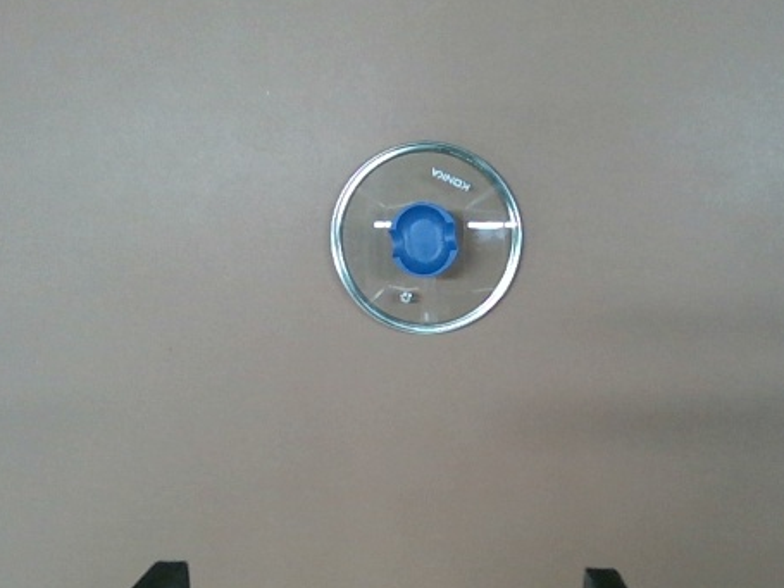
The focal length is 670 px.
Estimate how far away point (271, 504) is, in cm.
66.9
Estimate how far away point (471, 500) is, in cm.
65.9
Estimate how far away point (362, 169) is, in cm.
60.2
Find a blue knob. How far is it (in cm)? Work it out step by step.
Location: (426, 230)
Edge pixels: (420, 202), (427, 276)
Span in the image = √((427 - 420)² + (276 - 202)²) = 74 px
True span ≈ 6.1 cm
Depth = focal length × true span / span in the image = 670 × 6.1 / 74 = 55.2 cm
